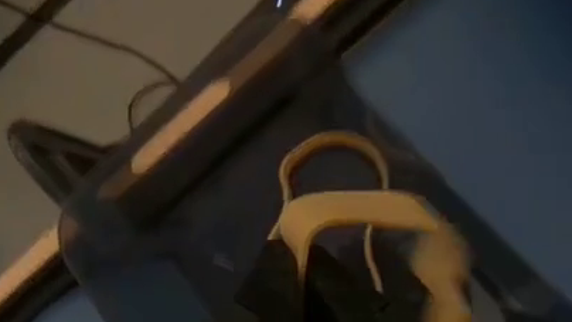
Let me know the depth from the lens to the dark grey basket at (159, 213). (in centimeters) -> 24.5
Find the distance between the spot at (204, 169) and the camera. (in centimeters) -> 24.3
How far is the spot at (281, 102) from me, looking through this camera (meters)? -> 0.249
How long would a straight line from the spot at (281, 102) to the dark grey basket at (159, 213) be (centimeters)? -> 8.9
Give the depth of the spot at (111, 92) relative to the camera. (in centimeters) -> 128.7
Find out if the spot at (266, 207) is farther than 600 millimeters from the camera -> No
